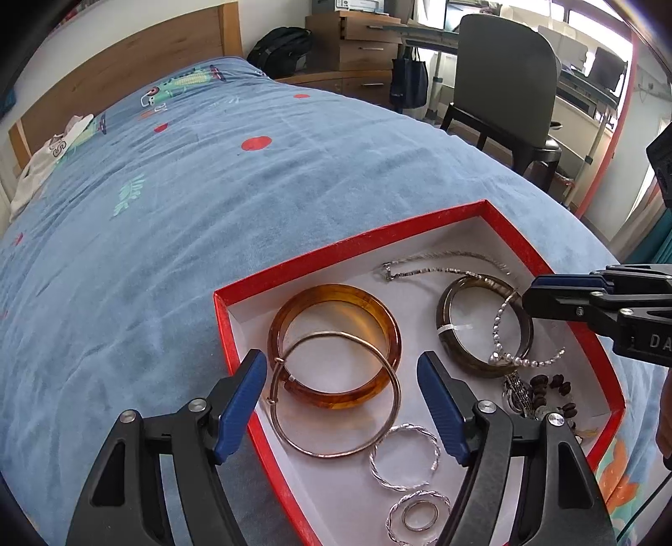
[request] From this vantage point, how far off is the spot at 348,224 in cm? Reply in plain English.
[reply] Measured from the camera, the spot at 348,224 is 20 cm away.
[request] How far does the spot at 128,276 lie from the point of view of this shot in cm? Reply in plain English.
[reply] In this image, the depth of the spot at 128,276 is roughly 17 cm.
[request] Is the spot at 279,436 nearer the camera than the spot at 450,307, or is it the reverse? Reply in plain English.
[reply] In the depth comparison of the spot at 279,436 and the spot at 450,307, the closer one is the spot at 279,436.
[request] Please tell me the depth of the spot at 521,213 as seen from the camera. Report lengths in cm. Reply in plain English.
[reply] The picture puts the spot at 521,213 at a depth of 22 cm.
[request] What's the camera depth reading for the spot at 160,352 in cm? Reply in plain English.
[reply] The spot at 160,352 appears at a camera distance of 13 cm.
[request] Estimate the distance between the camera and the spot at 318,381. Report lengths in cm. Reply in plain English.
[reply] From where the picture was taken, the spot at 318,381 is about 14 cm away.
[request] How far is the spot at 450,307 to the spot at 128,276 in cm? Reply in plain English.
[reply] The actual distance between the spot at 450,307 and the spot at 128,276 is close to 26 cm.
